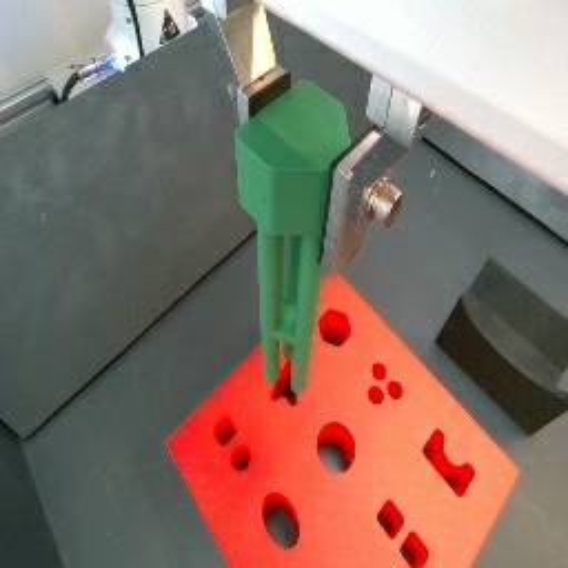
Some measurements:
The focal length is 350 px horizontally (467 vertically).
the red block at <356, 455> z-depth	12.5 inches.
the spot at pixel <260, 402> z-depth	13.4 inches.
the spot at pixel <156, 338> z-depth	16.9 inches.
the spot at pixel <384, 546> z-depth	11.2 inches.
